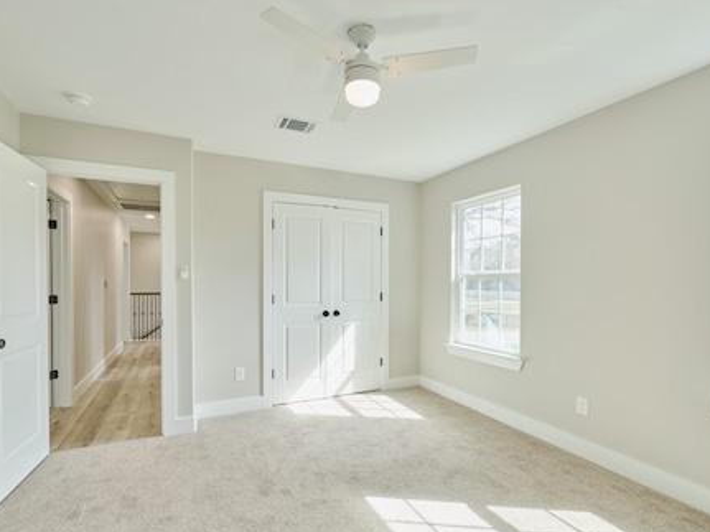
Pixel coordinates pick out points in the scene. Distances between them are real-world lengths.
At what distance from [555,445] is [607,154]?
7.02 ft

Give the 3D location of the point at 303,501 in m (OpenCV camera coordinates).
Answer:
(-0.29, 1.34, 2.35)

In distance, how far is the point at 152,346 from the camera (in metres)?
8.00

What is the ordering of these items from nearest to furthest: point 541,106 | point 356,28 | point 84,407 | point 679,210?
1. point 356,28
2. point 679,210
3. point 541,106
4. point 84,407

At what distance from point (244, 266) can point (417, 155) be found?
193 cm

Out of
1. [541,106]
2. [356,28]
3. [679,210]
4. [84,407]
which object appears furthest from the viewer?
[84,407]

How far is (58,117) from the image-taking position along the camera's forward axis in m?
3.14

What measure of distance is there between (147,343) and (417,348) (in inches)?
238

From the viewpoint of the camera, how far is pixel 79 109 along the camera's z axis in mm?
2980

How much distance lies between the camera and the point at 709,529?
205 centimetres

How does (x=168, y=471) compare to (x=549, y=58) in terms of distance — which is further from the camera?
(x=168, y=471)

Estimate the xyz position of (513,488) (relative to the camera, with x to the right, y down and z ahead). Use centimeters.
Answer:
(96, 136, 249)

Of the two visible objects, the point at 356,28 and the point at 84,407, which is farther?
the point at 84,407

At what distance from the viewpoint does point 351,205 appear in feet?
15.0

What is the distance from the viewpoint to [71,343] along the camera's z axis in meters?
4.30

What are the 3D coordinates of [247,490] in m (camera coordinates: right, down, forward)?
(-0.64, 1.35, 2.49)

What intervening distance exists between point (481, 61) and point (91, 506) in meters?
3.24

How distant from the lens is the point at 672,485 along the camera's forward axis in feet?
7.76

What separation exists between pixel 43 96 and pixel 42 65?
47 cm

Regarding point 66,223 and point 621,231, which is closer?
point 621,231

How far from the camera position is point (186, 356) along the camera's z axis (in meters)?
3.44

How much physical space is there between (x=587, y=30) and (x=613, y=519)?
247 cm

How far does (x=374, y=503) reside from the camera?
234cm
